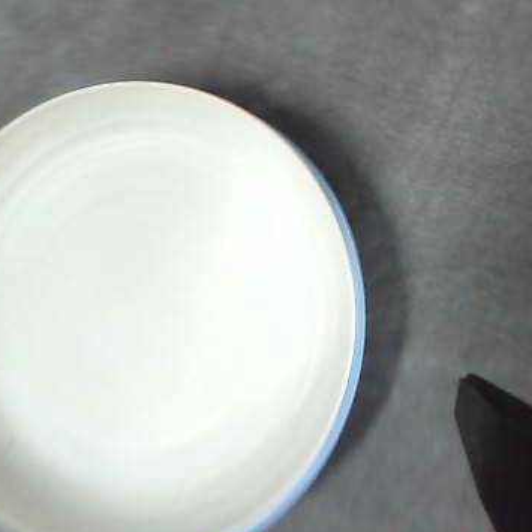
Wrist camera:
* **left or right from the jaws to the white plate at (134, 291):** Left
* **distance from camera to the white plate:** 302 mm
